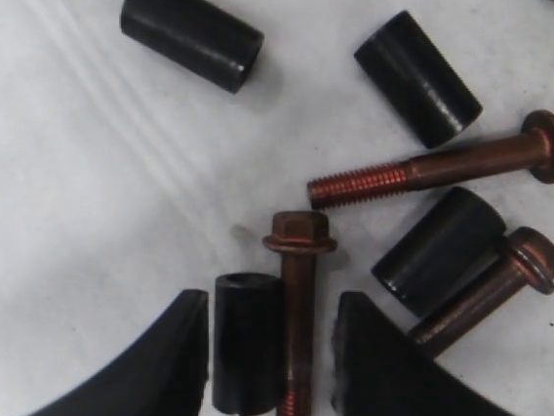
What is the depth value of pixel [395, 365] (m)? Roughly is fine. roughly 0.08 meters
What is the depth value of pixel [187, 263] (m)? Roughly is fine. roughly 0.14 meters
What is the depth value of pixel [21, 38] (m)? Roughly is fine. roughly 0.13 meters
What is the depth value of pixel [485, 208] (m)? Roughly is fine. roughly 0.13 meters
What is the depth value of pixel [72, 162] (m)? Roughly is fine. roughly 0.13 meters
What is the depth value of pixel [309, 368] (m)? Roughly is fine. roughly 0.14 meters
